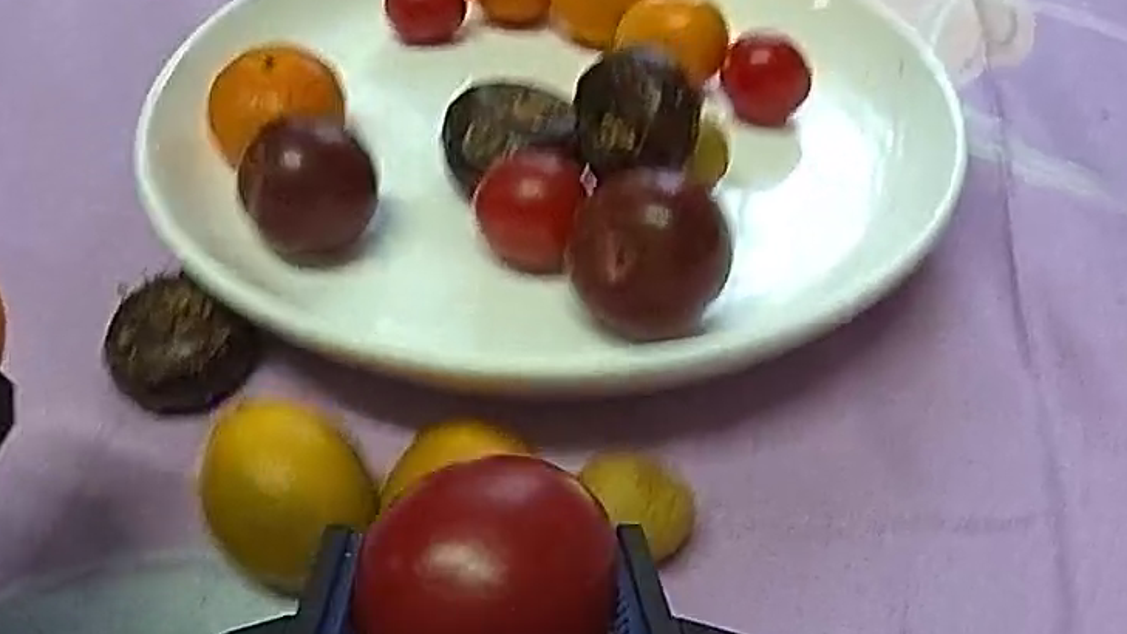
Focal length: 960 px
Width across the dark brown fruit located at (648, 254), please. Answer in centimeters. 4 centimeters
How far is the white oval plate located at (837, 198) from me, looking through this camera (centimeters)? 27 centimeters
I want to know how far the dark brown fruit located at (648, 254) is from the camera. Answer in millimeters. 217 millimeters
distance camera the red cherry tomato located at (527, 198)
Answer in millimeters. 245 millimeters
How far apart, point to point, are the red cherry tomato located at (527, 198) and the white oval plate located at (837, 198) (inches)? 4 inches
